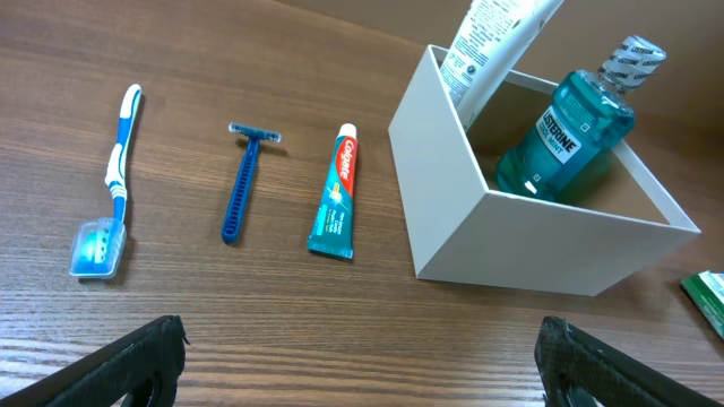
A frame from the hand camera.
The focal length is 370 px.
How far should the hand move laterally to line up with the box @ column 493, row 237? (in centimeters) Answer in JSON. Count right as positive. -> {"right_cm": 8.9}
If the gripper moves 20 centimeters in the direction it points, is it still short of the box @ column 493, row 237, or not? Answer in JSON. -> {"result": false}
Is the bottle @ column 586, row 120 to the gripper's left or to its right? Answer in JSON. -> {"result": "right"}
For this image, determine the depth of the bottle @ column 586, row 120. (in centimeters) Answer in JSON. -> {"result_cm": 30.7}
